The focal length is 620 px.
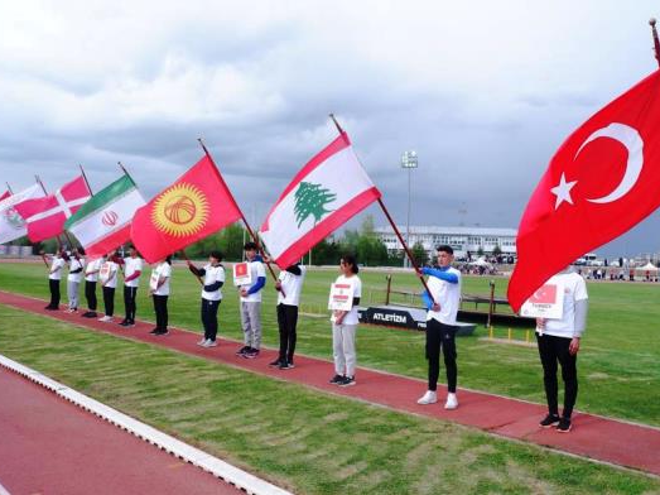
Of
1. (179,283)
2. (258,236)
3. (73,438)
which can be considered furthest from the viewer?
(179,283)

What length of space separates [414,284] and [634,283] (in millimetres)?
29230

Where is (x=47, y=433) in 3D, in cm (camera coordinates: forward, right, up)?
(686, -302, -199)

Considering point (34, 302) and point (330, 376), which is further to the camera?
point (34, 302)

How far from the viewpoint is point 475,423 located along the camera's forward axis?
22.9 feet

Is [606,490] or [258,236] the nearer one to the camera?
[606,490]

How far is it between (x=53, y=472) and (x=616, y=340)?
1306 cm

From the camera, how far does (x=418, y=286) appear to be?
3772 cm

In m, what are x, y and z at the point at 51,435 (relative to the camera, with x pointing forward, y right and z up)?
(6.82, -2.96, -1.99)

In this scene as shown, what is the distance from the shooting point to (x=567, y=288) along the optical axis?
671 cm

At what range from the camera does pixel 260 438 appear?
6.52 meters

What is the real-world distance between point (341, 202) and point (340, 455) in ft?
12.7

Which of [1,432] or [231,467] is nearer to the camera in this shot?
[231,467]

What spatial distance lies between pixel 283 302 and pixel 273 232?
1.42 meters

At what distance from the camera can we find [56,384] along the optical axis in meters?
8.97

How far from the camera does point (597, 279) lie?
217ft

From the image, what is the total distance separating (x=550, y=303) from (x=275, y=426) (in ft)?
10.9

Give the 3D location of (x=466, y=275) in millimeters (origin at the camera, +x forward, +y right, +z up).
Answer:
(67684, 14961, -3124)

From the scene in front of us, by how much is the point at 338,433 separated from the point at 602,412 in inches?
136

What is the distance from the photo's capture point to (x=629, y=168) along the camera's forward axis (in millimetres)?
5771

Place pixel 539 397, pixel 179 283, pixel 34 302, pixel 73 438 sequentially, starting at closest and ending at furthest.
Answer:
pixel 73 438 < pixel 539 397 < pixel 34 302 < pixel 179 283

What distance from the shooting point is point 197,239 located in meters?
11.0

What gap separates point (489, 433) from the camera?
6.55 metres
